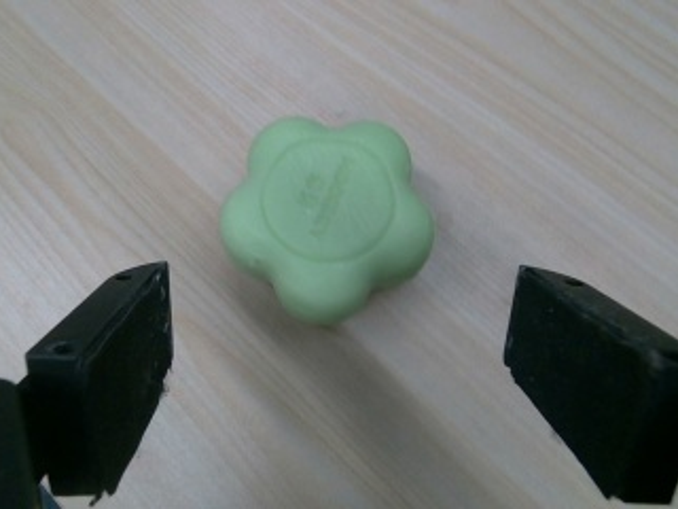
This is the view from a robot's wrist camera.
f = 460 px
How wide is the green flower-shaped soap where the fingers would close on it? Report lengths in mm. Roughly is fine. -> 61 millimetres.
